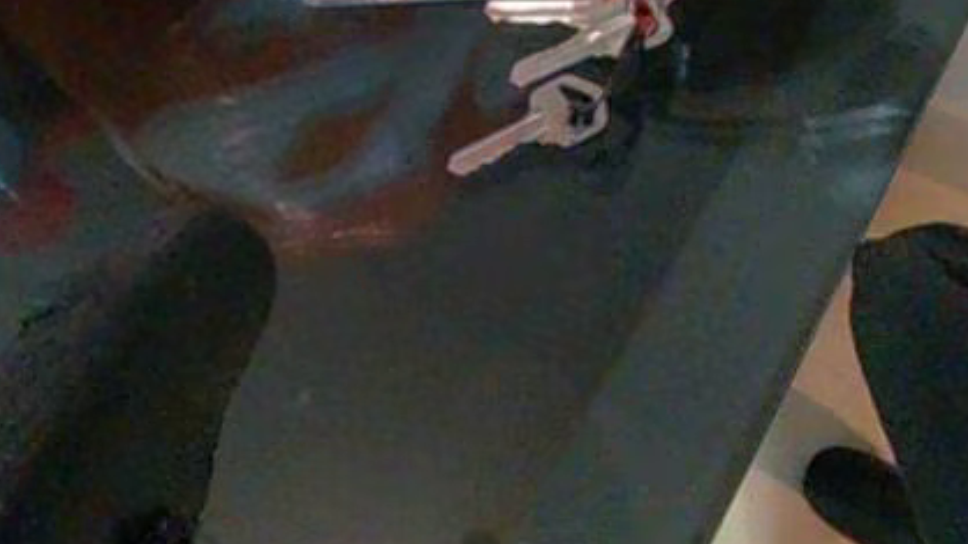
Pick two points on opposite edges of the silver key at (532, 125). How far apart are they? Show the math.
Physical span ≈ 4.5 cm
Opposite edges: (447, 163), (602, 96)
Span in pixels = √((602 − 447)² + (163 − 96)²) = 169 px
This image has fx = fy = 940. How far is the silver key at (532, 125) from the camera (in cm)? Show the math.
Depth = focal length × physical span / span in pixels = 940 × 4.5 / 169 = 25.0 cm
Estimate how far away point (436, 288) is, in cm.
24.2
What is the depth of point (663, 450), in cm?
21.8
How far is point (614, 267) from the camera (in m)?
0.24
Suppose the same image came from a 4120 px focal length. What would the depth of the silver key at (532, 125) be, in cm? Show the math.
Depth = focal length × physical span / span in pixels = 4120 × 4.5 / 169 = 109.7 cm
